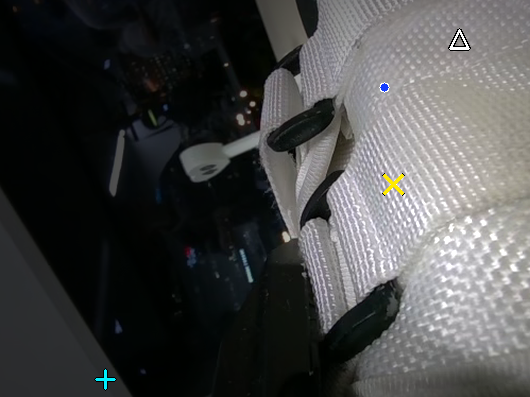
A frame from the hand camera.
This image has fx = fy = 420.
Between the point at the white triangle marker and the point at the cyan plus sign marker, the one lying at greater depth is the point at the cyan plus sign marker.
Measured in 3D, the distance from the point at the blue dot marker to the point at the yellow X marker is two centimetres.
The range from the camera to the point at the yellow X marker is six centimetres.
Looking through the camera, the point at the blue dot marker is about seven centimetres away.
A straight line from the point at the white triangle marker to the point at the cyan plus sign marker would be seventy-one centimetres long.
